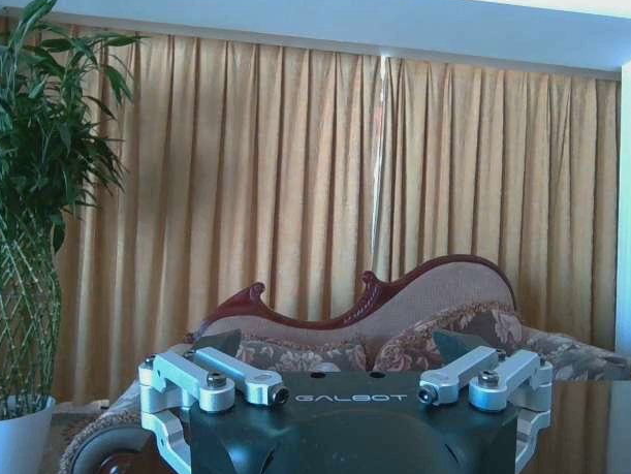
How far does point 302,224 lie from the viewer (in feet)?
8.50

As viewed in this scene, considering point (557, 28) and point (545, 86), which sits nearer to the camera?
point (557, 28)

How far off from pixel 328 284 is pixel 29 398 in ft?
5.38

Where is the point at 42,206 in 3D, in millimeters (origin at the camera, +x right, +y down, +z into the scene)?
(-1192, -135, 1776)

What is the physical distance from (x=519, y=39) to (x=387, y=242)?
4.463 ft

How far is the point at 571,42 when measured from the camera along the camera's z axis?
2.23m

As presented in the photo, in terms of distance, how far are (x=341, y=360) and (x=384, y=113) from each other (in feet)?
5.42

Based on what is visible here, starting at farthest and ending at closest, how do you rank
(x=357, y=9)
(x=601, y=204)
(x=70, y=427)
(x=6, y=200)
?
(x=601, y=204), (x=70, y=427), (x=357, y=9), (x=6, y=200)

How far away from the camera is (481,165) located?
278.7 centimetres

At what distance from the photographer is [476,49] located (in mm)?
2367

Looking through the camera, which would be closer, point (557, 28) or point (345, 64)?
point (557, 28)

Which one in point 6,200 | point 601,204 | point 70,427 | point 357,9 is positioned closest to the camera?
point 6,200

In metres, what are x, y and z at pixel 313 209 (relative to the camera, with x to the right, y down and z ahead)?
(-0.013, -0.177, 2.606)

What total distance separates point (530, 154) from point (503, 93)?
0.46 meters

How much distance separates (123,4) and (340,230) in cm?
170.8

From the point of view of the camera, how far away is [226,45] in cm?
256.9

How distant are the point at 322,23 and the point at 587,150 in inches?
81.25

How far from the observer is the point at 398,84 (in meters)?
2.71

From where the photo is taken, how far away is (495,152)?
2781 millimetres

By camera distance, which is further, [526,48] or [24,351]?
[526,48]

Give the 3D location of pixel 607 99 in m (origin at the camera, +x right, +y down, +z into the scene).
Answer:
(2.067, -0.971, 2.861)

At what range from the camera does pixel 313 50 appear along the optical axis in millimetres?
2630

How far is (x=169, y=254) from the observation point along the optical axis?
8.278ft
